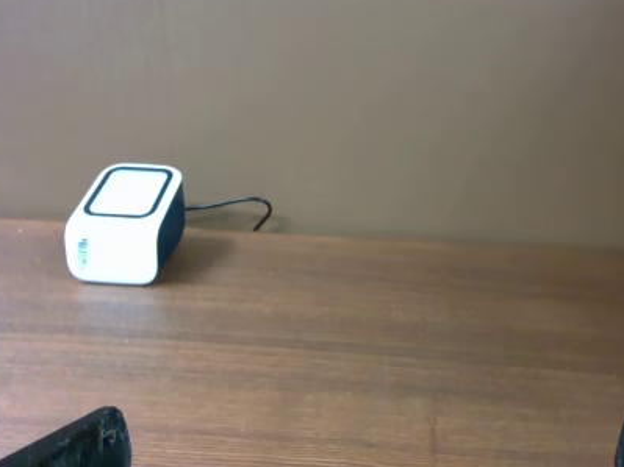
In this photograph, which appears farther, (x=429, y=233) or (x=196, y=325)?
(x=429, y=233)

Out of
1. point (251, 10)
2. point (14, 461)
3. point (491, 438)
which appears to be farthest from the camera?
point (251, 10)

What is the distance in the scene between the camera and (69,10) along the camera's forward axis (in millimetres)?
580

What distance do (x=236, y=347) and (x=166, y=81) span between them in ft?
1.08

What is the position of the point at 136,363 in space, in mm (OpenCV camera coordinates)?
(-134, 101, 411)

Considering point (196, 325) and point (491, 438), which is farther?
point (196, 325)

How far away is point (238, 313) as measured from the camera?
0.48 metres

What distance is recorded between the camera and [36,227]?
64.7cm

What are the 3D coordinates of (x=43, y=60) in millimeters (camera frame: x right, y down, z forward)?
(-295, -192, 605)

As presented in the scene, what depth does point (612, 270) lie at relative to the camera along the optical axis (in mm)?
552

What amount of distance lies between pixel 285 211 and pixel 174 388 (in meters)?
0.30

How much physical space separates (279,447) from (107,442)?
25.8 cm

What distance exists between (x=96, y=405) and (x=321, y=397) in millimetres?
156

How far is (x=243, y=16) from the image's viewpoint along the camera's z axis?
55.9 cm

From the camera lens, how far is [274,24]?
557 millimetres

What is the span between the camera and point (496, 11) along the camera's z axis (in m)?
0.52

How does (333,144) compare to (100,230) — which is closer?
(100,230)

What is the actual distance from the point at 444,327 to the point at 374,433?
0.15m

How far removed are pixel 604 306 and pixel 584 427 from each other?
190 millimetres

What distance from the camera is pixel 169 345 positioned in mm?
432

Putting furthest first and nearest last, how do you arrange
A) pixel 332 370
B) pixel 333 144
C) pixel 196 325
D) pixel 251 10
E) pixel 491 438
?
pixel 333 144, pixel 251 10, pixel 196 325, pixel 332 370, pixel 491 438

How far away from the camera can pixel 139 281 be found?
0.52 metres

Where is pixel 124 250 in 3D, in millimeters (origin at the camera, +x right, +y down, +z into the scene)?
(-176, 17, 507)
